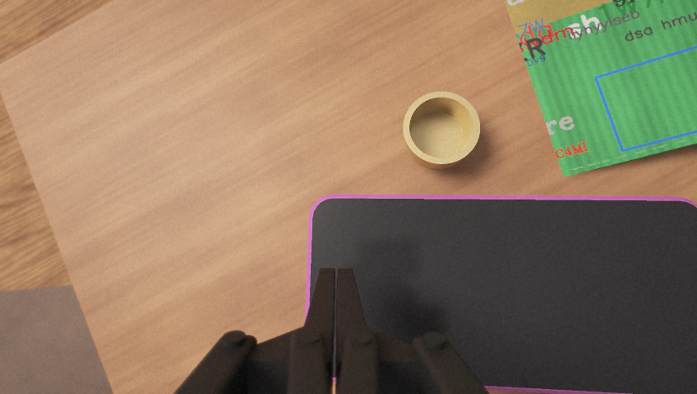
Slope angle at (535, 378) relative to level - 0 degrees
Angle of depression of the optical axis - 80 degrees
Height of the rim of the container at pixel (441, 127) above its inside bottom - 0.6 inches
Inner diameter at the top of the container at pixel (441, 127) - 1.0 inches
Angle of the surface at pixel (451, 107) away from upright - 4 degrees
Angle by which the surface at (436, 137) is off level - 0 degrees
